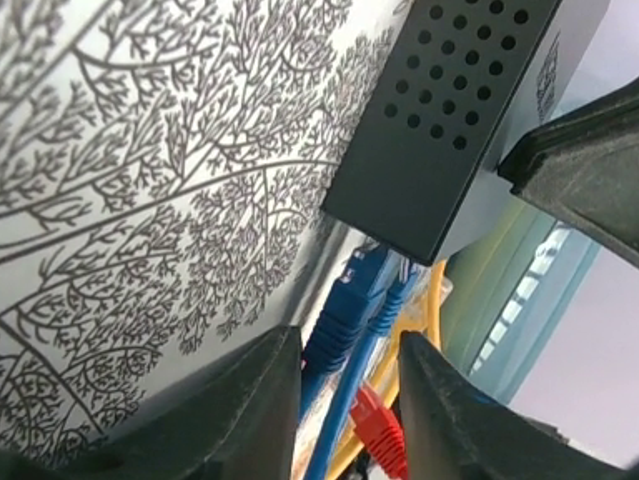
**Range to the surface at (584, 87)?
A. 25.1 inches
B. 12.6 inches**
A

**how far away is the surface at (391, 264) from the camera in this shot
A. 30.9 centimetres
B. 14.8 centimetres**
B

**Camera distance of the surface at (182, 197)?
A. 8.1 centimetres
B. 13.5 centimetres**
A

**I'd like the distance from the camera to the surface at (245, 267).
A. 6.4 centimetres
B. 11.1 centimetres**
B

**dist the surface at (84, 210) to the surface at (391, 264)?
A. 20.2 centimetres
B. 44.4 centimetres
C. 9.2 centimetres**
C

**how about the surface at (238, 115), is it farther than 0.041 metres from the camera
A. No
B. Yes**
B

